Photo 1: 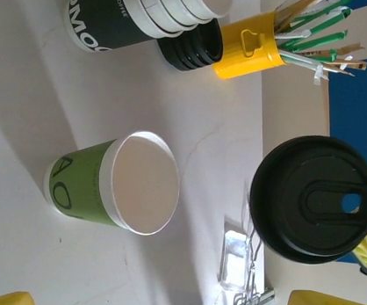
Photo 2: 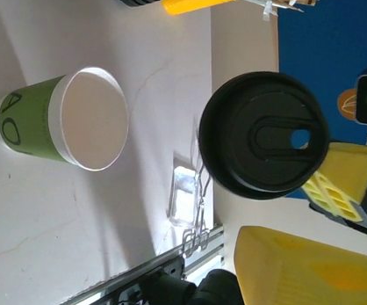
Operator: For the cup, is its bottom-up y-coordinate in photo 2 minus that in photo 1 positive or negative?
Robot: Positive
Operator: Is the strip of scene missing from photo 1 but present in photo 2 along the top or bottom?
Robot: Bottom
